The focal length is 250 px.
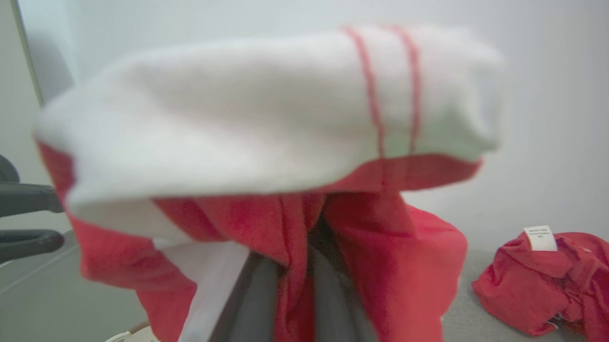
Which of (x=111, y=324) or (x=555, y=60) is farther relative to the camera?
(x=111, y=324)

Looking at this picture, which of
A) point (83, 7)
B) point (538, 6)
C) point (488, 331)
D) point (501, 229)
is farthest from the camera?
point (83, 7)

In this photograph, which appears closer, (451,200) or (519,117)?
(519,117)

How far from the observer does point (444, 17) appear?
0.45 metres

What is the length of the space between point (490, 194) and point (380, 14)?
0.43 metres

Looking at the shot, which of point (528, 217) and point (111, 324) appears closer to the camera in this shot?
point (528, 217)

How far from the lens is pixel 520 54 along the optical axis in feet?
1.42

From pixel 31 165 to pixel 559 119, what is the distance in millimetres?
1295

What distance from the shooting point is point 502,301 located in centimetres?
28.8

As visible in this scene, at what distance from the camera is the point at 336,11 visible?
49.8cm

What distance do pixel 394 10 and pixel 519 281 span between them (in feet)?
1.55

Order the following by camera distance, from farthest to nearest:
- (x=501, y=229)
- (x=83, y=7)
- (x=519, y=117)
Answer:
(x=83, y=7)
(x=501, y=229)
(x=519, y=117)

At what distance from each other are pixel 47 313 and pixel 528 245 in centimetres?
106.5

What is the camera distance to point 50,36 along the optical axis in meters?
0.75

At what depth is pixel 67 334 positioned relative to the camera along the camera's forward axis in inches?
21.91

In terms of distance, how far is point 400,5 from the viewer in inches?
18.25

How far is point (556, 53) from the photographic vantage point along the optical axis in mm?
415

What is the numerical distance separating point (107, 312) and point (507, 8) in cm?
112.4

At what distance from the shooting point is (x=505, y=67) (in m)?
0.45

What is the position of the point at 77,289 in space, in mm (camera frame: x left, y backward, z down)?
(691, -686, 358)

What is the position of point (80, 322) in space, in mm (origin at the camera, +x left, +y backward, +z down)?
(595, -589, 402)

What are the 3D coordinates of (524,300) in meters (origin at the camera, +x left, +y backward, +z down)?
(-0.254, -0.270, 0.149)
